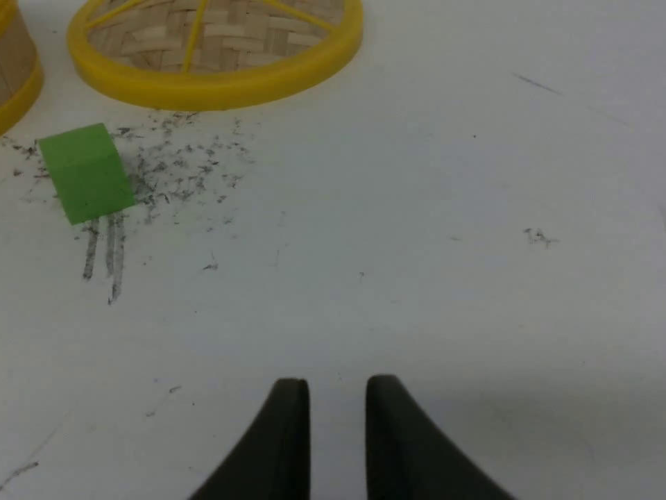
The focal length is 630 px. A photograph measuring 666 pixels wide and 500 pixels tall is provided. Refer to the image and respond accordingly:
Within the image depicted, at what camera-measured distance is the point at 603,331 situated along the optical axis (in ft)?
0.887

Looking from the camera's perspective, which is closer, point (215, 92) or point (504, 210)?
point (504, 210)

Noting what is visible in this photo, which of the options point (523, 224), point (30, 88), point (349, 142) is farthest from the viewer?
point (30, 88)

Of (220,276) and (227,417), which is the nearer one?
(227,417)

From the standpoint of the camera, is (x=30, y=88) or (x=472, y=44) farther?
(x=472, y=44)

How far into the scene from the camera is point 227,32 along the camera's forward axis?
42.9 cm

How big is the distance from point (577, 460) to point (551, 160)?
0.187 m

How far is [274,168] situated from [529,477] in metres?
0.214

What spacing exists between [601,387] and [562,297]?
0.048 meters

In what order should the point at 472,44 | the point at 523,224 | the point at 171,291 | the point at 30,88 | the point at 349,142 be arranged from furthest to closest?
1. the point at 472,44
2. the point at 30,88
3. the point at 349,142
4. the point at 523,224
5. the point at 171,291

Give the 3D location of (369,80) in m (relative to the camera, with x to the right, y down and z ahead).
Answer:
(0.025, -0.115, 0.433)

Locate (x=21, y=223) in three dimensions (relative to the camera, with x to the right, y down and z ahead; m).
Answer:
(-0.165, -0.014, 0.330)

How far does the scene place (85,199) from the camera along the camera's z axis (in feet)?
1.061

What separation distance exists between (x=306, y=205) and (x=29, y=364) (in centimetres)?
15.4

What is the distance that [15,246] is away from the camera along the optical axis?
0.317 metres

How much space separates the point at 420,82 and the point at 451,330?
0.709 feet

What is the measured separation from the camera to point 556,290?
11.34 inches

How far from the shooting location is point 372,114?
40.2cm

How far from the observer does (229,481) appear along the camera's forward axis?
7.9 cm

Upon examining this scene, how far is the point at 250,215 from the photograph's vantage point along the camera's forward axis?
0.331m

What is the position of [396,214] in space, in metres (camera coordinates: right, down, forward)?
(0.033, -0.018, 0.329)

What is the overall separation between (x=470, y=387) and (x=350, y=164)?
0.159m

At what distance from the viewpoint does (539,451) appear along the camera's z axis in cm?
23.0
